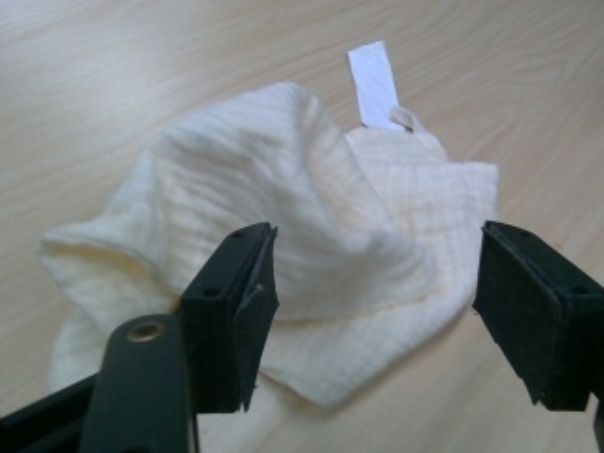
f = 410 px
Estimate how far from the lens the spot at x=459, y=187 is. 22.7 cm.
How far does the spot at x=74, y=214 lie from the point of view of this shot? 21.3 cm.
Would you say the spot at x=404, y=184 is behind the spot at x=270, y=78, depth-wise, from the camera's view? No.
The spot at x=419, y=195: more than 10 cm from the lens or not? Yes.
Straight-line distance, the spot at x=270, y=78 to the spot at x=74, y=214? 15.4 cm.
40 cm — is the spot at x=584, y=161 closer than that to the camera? Yes.
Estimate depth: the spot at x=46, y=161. 23.1 cm.
